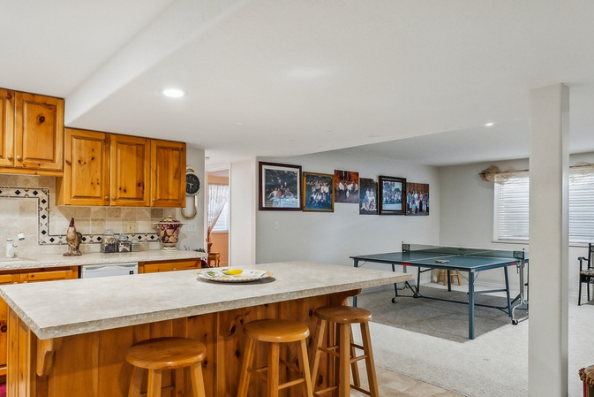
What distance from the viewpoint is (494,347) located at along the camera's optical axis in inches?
166

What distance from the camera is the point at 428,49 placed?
6.99 ft

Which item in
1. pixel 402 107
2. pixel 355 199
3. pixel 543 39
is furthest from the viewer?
pixel 355 199

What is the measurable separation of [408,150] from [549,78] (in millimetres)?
4193

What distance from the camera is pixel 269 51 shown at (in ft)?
6.78

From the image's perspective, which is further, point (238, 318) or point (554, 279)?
point (554, 279)

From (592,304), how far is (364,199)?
11.4 ft

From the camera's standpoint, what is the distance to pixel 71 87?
308 centimetres

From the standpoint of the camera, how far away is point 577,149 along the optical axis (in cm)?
619

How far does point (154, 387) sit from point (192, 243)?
333 cm

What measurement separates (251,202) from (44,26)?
385 centimetres

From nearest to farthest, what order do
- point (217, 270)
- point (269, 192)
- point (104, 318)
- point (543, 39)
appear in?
point (104, 318) < point (543, 39) < point (217, 270) < point (269, 192)

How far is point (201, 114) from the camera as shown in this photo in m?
3.22

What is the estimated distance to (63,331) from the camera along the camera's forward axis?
4.01 ft

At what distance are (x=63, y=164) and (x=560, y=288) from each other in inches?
144

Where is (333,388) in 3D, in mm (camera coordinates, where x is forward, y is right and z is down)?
(2398, 204, 1108)

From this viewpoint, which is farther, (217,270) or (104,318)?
(217,270)

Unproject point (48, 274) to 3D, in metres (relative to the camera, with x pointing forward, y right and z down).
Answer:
(2.94, -1.90, 0.58)

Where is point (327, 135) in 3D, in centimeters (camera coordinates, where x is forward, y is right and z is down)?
(427, 27, -61)

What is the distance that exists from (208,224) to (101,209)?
434 cm

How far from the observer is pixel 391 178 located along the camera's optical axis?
779 cm

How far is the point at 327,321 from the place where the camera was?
2489 mm

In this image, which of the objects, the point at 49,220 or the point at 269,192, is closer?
the point at 49,220
